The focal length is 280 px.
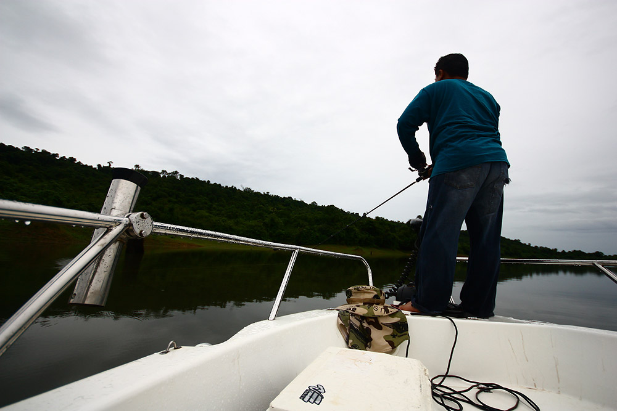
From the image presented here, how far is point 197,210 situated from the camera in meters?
27.5

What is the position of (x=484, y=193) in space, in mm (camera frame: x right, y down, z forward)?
(905, -64, 1427)

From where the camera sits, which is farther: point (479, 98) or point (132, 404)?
point (479, 98)

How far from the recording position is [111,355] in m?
3.51

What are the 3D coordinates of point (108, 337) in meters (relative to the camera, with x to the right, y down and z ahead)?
(-2.97, 1.96, 4.11)

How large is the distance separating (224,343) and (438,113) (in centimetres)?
155

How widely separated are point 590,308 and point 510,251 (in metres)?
9.79

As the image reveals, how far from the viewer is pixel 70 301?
636 mm

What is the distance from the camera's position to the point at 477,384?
1.13 m

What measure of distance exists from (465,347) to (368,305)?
461mm

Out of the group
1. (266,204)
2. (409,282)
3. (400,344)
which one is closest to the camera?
(400,344)

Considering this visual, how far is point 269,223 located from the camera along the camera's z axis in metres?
27.7

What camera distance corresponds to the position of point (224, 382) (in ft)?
2.11

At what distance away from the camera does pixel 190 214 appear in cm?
2580

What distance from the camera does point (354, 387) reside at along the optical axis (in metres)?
0.62

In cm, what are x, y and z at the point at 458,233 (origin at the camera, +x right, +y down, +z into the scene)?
(76, 14, 140)

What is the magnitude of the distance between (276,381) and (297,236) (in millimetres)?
25100

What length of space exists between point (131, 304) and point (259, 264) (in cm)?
1092

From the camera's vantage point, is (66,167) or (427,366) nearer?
(427,366)

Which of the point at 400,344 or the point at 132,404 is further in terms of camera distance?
the point at 400,344

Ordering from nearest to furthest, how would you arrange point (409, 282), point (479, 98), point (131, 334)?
point (479, 98)
point (409, 282)
point (131, 334)

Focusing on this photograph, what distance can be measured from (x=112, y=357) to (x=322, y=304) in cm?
491

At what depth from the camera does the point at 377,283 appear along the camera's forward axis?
12125mm
